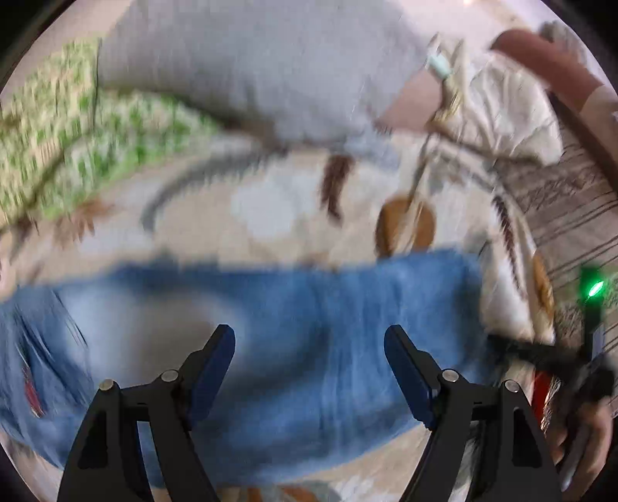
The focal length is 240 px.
Along the camera's viewing axis, point (459, 181) is 35.9 cm out.
From the viewpoint, point (376, 277) is farther than point (325, 391) by approximately 4.1 cm.
From the viewpoint of this photo, point (445, 105) is 36.9 cm away.
The actual distance between point (297, 392) and point (236, 335) is close to 6.1 cm.
Of point (303, 109) and point (297, 392), the one farther from the camera is point (303, 109).
From the lens, point (236, 335) is about 16.1 cm away.
